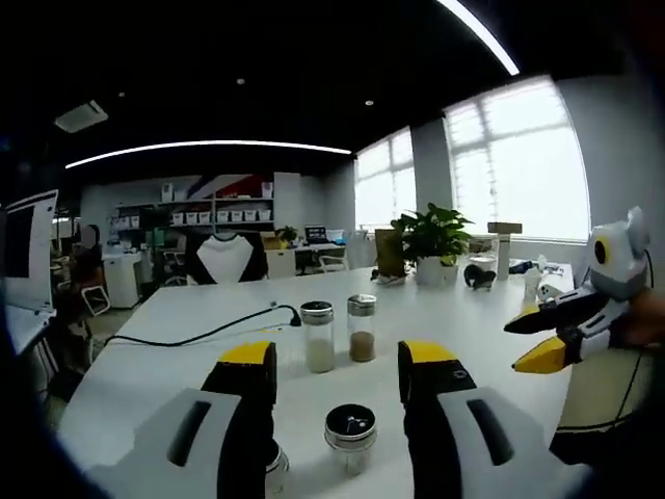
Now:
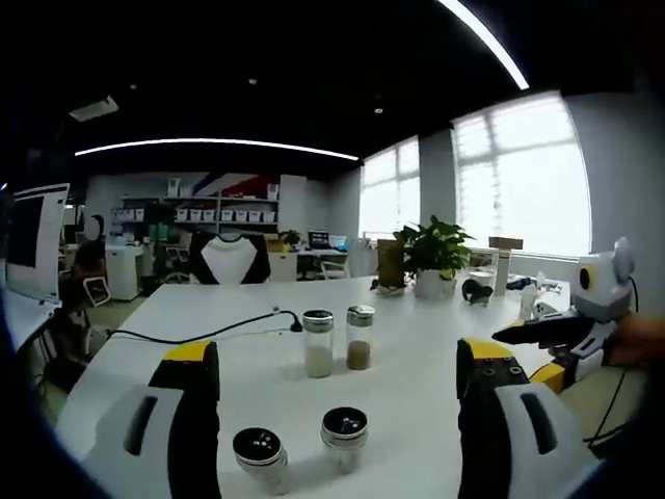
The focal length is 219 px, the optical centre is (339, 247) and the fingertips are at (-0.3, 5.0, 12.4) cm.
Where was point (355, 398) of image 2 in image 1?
[361, 393]
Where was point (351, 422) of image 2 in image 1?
[358, 421]
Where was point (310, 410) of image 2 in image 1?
[312, 408]
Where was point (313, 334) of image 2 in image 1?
[312, 327]
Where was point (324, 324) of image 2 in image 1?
[323, 316]
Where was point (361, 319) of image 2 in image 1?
[362, 308]
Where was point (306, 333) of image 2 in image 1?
[305, 326]
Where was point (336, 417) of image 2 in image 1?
[340, 416]
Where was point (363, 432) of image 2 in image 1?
[371, 432]
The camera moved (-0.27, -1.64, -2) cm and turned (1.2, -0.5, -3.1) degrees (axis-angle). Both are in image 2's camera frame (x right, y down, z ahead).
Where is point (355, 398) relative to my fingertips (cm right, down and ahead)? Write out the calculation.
Same point in image 1: (361, 393)
Lens distortion: too large to triangulate
Depth ≈ 29.4 cm
Right of the camera ≈ 2.7 cm
Down from the camera ≈ 24.6 cm
From the fingertips = (right, down, depth) - fingertips = (2.7, 24.6, 29.4) - (-0.3, 5.0, 12.4) = (3.0, 19.6, 17.0) cm
Would the fingertips close on that exact spot? no
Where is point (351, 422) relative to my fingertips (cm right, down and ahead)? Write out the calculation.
Same point in image 1: (358, 421)
Lens distortion: too large to triangulate
Depth ≈ 15.5 cm
Right of the camera ≈ 1.1 cm
Down from the camera ≈ 16.2 cm
From the fingertips = (right, down, depth) - fingertips = (1.1, 16.2, 15.5) - (-0.3, 5.0, 12.4) = (1.4, 11.2, 3.1) cm
Would the fingertips close on that exact spot? no
